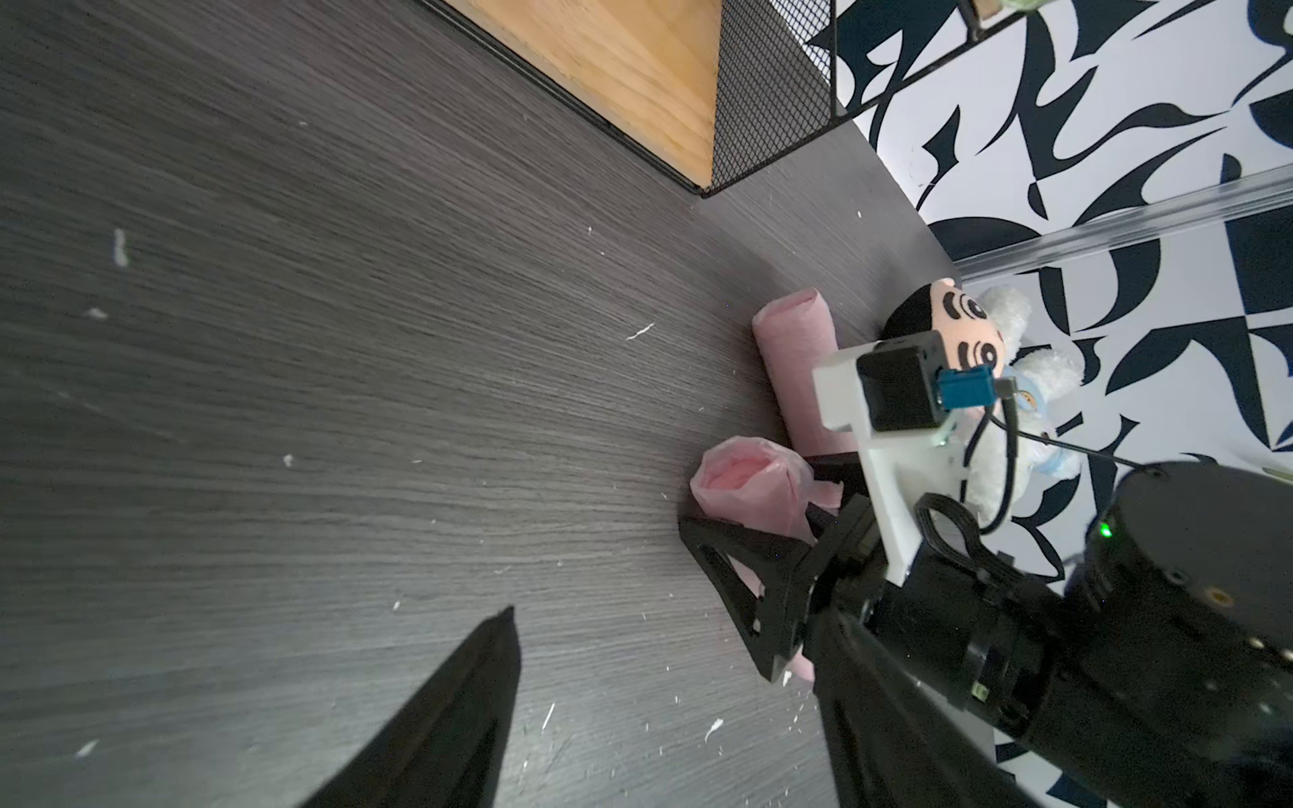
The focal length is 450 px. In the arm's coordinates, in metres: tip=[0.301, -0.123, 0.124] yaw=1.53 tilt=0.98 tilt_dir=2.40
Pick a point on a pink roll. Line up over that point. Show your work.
Pink roll: pixel (792, 324)
Spot straight below the gripper: (462, 578)
Error right in the image: about 0.184 m
Error up in the image: about 0.130 m
Image right, in the arm's axes = (cos(yaw), sin(yaw)) = (cos(1.53), sin(1.53)) = (0.041, 0.999)
Image up, in the arm's axes = (-sin(yaw), cos(yaw)) = (-0.999, 0.041)
Move = error right * image right + error up * image up = 0.184 * (0.041, 0.999) + 0.130 * (-0.999, 0.041) = (-0.122, 0.189) m
Goal = tip + move = (0.301, -0.123) + (-0.122, 0.189) = (0.179, 0.066) m
Distance to move = sqrt((-0.122)^2 + 0.189^2) = 0.225 m
Already lined up (within 0.02 m)? 0.225 >= 0.02, so no
